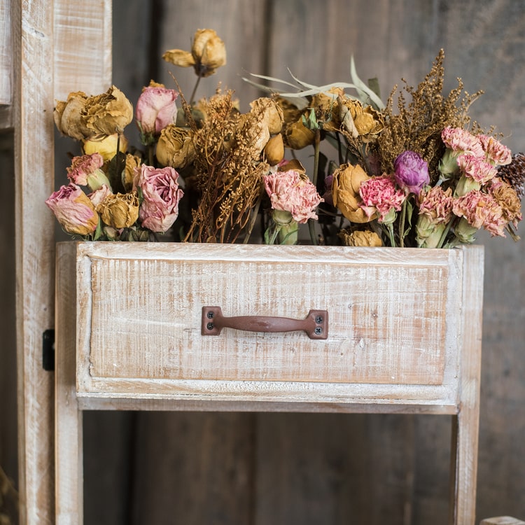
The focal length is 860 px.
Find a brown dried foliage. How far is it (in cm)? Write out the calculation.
Position in the image: (225, 172)
Opposite edges: (222, 242), (228, 92)
Size in the image = √((228 - 222)² + (242 - 92)²) = 150 px
True size ≈ 13.6 cm
Depth = focal length · true size / size in the image = 860 · 13.6 / 150 = 78.0 cm
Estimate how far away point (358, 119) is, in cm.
77.2
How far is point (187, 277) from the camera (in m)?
0.738
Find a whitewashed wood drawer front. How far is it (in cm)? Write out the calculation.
Position in the image: (267, 281)
Opposite edges: (71, 316), (463, 326)
Size in the image = √((463 - 71)² + (326 - 316)²) = 392 px
True size ≈ 33.7 cm
Depth = focal length · true size / size in the image = 860 · 33.7 / 392 = 73.9 cm
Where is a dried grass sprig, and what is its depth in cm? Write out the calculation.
Position in the image: (423, 117)
Opposite edges: (383, 169), (458, 78)
Size in the image = √((458 - 383)² + (169 - 78)²) = 118 px
True size ≈ 10.7 cm
Depth = focal length · true size / size in the image = 860 · 10.7 / 118 = 78.0 cm
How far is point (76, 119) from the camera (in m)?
0.784
